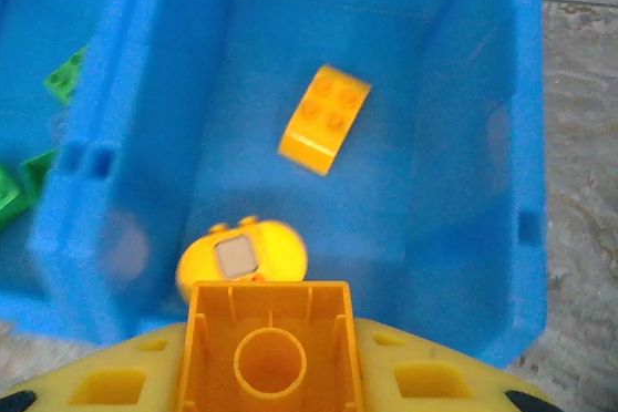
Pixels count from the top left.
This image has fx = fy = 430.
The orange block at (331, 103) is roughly three centimetres across.
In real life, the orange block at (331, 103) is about six centimetres long.
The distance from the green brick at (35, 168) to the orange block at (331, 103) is seventeen centimetres.
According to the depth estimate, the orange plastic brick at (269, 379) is nine centimetres from the camera.
